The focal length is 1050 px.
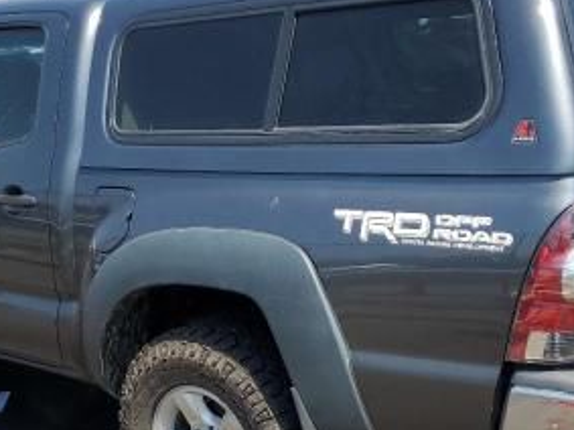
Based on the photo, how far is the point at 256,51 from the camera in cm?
336

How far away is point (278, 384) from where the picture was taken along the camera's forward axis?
324 cm

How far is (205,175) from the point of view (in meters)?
3.35

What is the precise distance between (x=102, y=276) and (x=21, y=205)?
55 centimetres

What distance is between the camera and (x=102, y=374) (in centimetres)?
378

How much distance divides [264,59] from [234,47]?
6.0 inches

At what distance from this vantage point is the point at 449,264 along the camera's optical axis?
2.74 metres

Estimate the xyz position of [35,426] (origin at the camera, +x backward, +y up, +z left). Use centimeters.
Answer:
(-501, -103, 122)

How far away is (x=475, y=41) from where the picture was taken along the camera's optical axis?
285 cm

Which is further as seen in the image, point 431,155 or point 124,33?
point 124,33

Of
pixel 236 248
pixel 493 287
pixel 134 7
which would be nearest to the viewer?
pixel 493 287

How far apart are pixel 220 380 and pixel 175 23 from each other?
1.22 meters

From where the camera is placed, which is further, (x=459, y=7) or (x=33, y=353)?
(x=33, y=353)

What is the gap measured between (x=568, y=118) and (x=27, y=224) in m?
2.10

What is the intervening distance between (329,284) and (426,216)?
364mm

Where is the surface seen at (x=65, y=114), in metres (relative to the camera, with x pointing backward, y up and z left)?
(-3.84, 0.36, 0.80)

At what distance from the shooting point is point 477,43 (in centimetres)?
284

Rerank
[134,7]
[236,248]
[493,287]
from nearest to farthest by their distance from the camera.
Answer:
[493,287] → [236,248] → [134,7]

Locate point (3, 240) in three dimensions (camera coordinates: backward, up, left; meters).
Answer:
(-4.03, -0.10, 1.09)

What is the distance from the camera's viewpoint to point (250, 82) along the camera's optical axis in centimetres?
336

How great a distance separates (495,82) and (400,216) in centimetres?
42

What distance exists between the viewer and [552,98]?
2681 millimetres

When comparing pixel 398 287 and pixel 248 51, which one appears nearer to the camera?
pixel 398 287
